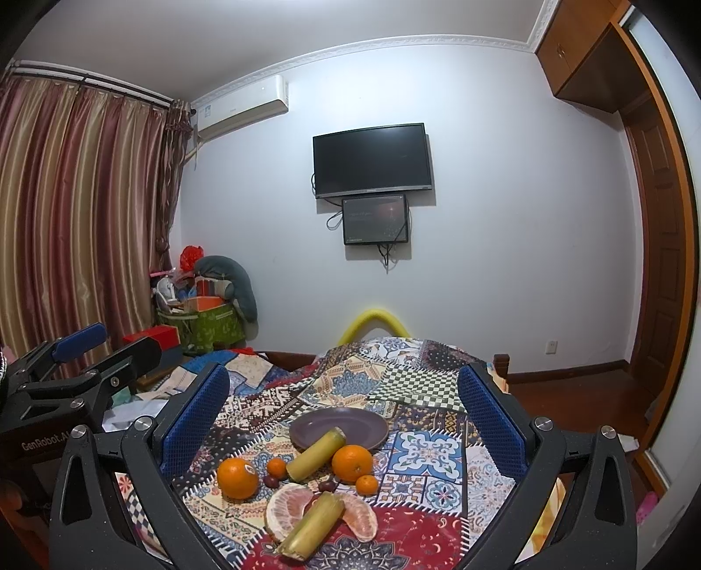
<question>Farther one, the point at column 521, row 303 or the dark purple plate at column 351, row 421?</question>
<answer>the point at column 521, row 303</answer>
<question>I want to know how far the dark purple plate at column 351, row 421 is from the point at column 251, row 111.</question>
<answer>around 208.9 cm</answer>
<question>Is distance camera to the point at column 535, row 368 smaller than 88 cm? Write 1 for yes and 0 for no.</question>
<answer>0</answer>
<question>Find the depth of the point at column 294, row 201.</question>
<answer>around 176.5 cm</answer>
